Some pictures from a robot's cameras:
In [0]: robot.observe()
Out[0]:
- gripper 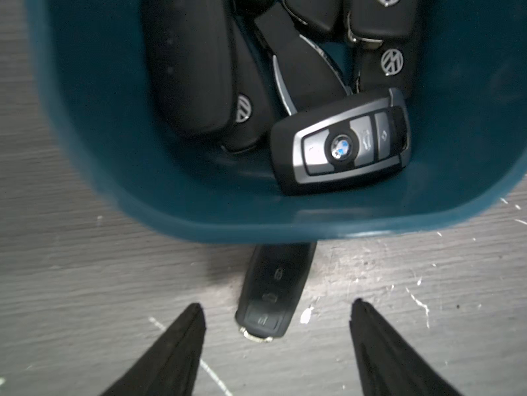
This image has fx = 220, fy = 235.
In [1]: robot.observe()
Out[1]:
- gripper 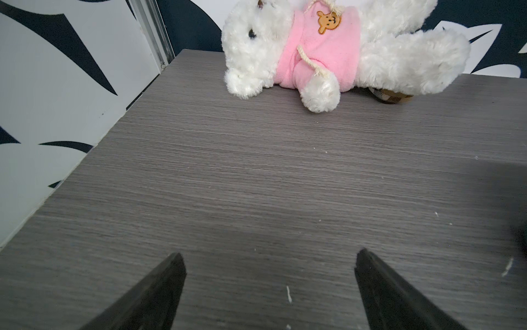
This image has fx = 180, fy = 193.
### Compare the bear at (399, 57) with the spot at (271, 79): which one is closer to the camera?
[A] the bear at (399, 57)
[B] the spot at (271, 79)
[A]

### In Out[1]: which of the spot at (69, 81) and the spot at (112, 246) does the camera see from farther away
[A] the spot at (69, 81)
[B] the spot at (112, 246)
[A]

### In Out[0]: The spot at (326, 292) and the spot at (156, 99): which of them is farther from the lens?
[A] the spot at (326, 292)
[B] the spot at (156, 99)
[A]

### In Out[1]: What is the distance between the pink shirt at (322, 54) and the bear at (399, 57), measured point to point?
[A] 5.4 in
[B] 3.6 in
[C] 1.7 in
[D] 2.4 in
[B]

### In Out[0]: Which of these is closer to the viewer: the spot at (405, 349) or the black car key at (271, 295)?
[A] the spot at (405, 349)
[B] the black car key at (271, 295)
[A]

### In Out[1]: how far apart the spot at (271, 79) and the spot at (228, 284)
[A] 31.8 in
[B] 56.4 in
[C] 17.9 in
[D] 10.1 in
[D]

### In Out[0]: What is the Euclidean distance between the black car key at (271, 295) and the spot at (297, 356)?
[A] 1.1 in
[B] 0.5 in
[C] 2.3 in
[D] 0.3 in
[C]

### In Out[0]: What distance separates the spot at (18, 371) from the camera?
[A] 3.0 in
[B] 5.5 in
[B]

